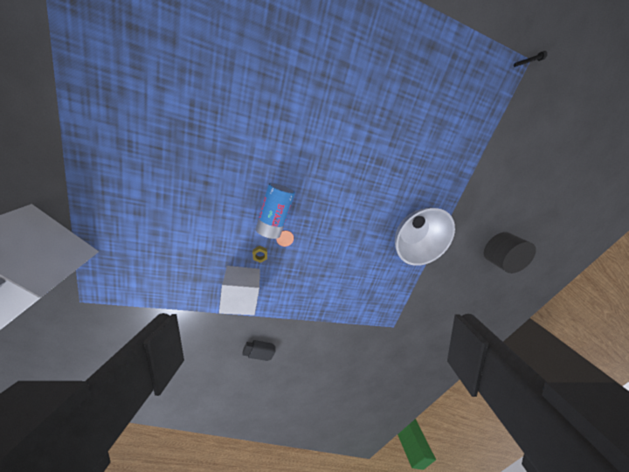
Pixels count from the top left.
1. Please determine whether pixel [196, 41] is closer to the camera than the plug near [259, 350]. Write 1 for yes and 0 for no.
1
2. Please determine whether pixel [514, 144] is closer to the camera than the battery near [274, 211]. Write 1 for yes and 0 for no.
0
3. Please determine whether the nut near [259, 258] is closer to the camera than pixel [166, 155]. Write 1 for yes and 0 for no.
0
